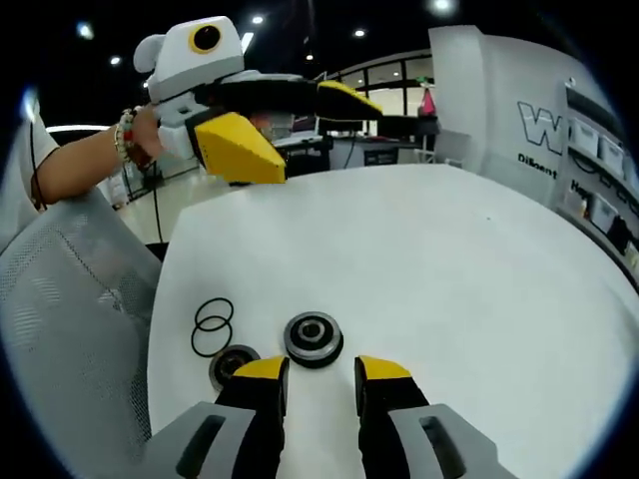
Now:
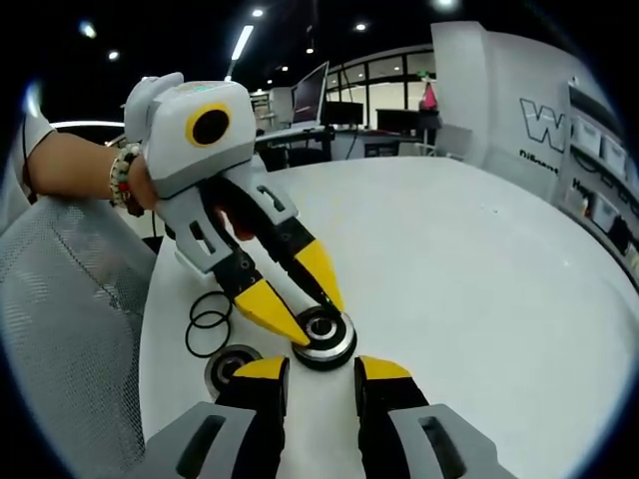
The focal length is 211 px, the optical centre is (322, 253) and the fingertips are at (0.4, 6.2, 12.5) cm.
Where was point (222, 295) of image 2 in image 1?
[224, 301]
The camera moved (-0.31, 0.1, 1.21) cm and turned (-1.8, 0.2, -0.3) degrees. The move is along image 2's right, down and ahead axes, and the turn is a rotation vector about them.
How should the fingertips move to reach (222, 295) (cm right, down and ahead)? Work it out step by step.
Same point in image 1: (224, 301)
Lens distortion: small
Corrected for the turn = (224, 301) rotated by (1.8, -0.2, 0.3) degrees = (224, 294)
Disparity in x = 224 - 222 = 2 px, too small to triangulate
Depth ≈ 18.1 cm
Right of the camera ≈ -9.4 cm
Down from the camera ≈ 4.0 cm
Offset = (right, down, depth) - fingertips = (-9.4, 4.0, 18.1) - (0.4, 6.2, 12.5) = (-9.8, -2.2, 5.6) cm
If I closed now, would that point be between the fingertips? no
